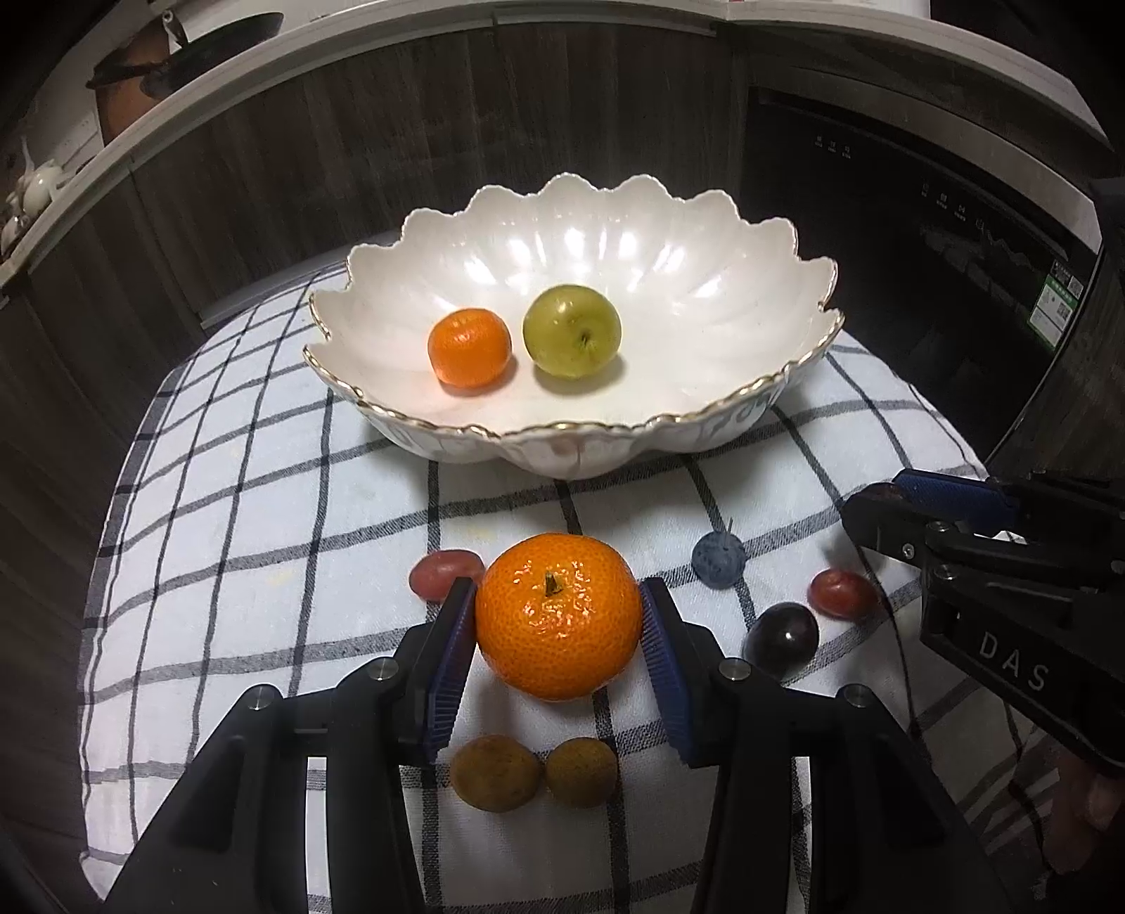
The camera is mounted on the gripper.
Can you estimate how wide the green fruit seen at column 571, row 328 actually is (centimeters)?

Approximately 4.7 cm

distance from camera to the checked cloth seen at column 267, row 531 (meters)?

Approximately 0.184 m

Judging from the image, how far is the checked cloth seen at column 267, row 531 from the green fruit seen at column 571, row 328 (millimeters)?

Approximately 182 mm

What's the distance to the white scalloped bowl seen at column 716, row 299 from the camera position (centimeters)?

Approximately 25.2 cm

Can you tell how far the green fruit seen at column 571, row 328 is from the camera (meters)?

Approximately 0.190 m

